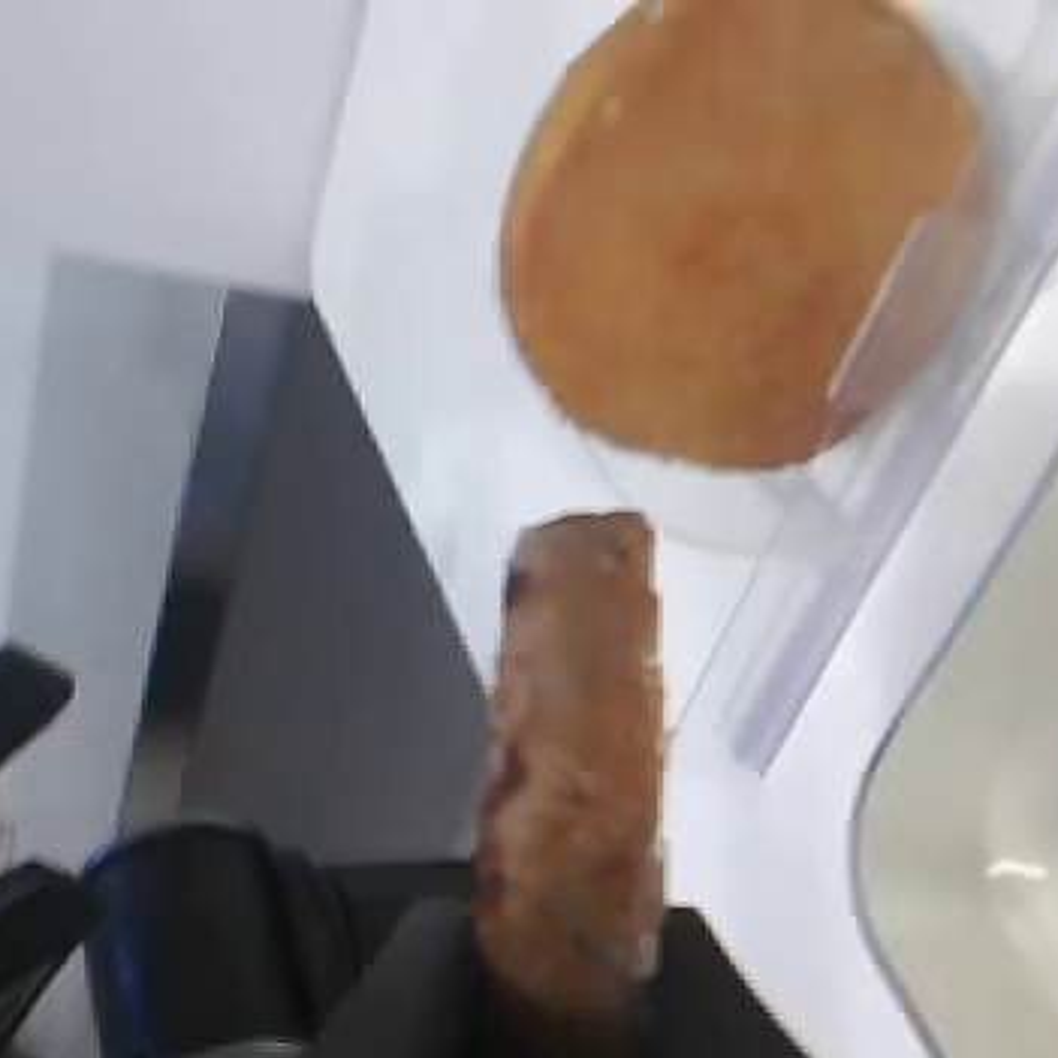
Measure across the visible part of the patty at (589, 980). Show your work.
Physical size ~ 1.1 cm
Edge pixels: (489, 977), (646, 983)
Apparent size = sqrt((646 - 489)**2 + (983 - 977)**2) = 157 px
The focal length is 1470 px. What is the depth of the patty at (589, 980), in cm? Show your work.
Distance = focal length * physical size / apparent size = 1470 * 1.1 / 157 = 10.3 cm
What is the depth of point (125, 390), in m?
0.986
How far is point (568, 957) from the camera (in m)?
0.101
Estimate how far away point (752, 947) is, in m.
0.371
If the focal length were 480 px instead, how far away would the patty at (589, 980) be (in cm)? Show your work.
Distance = focal length * physical size / apparent size = 480 * 1.1 / 157 = 3.4 cm
